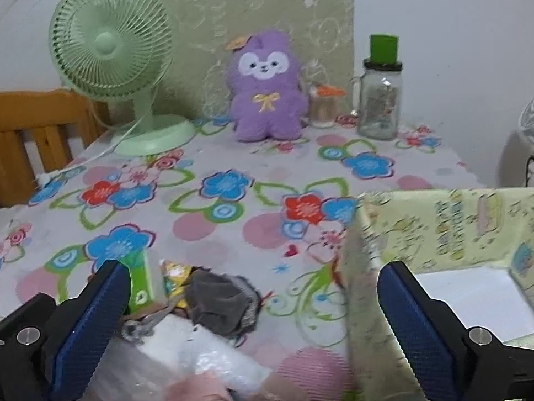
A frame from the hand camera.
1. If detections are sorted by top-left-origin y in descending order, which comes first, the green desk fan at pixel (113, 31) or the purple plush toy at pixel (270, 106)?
the purple plush toy
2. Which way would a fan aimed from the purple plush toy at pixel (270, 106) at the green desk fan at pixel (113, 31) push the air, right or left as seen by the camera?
left
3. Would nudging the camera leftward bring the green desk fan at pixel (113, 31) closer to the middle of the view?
yes
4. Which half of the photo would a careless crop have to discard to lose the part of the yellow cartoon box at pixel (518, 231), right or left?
right
